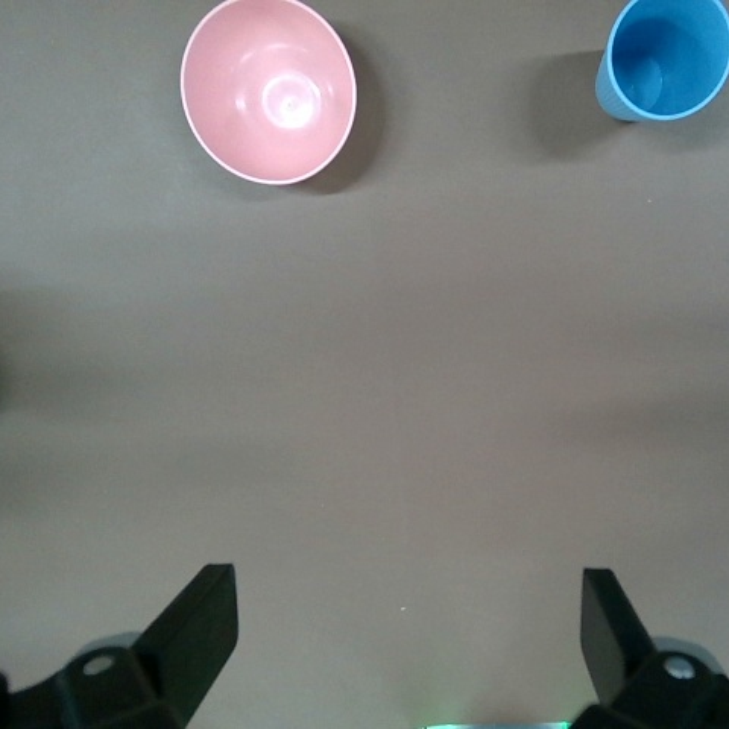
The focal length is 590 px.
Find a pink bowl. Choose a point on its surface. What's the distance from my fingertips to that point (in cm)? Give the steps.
Where the fingertips would meet: pixel (414, 580), depth ≈ 16.4 cm
Pink bowl: pixel (269, 75), depth ≈ 48.0 cm
Ahead = object depth - fingertip depth = 48.0 - 16.4 = 31.6 cm
Right of the fingertips ≈ -14.0 cm
Down from the fingertips ≈ -30.0 cm
Straight-line distance = sqrt(ahead^2 + right^2 + down^2) = sqrt(31.6^2 + (-14.0)^2 + (-30.0)^2) = 45.8 cm
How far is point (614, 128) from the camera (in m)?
0.494
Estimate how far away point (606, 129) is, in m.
0.494
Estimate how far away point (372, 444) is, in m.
0.576
